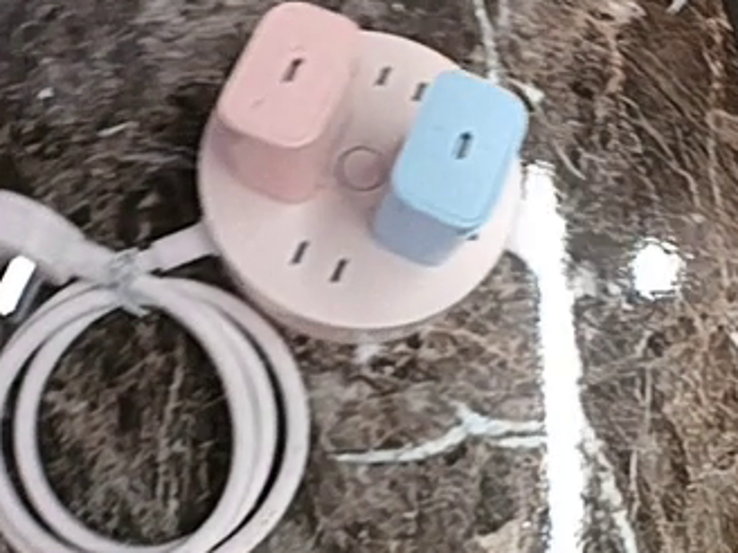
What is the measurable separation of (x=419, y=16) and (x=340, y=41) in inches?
3.88

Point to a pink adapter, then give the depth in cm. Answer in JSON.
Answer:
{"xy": [291, 100], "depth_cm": 19.5}

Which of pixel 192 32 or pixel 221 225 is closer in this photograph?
pixel 221 225

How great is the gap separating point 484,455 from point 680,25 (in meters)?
0.199

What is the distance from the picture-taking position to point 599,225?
275 millimetres

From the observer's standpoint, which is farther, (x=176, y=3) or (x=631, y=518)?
(x=176, y=3)

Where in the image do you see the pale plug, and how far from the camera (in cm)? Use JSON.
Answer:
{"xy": [14, 246], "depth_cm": 21.2}

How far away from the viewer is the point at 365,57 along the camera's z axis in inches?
9.72

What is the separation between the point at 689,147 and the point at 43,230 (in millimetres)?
239

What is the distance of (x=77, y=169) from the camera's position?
256mm

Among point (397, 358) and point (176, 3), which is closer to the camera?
point (397, 358)

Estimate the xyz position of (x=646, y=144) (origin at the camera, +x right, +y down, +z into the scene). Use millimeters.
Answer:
(109, -51, 286)

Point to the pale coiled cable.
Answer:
(149,441)

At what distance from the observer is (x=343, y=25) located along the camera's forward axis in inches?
7.90

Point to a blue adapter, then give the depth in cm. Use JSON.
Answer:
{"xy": [453, 167], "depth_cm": 19.5}

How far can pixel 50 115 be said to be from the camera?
10.21 inches

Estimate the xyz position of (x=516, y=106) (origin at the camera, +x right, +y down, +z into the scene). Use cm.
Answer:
(4.0, -4.5, 20.1)

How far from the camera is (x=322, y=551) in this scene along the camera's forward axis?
0.236 metres

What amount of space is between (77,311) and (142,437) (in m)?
0.046

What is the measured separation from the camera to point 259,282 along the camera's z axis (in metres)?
0.225

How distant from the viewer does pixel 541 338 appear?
26.2 cm
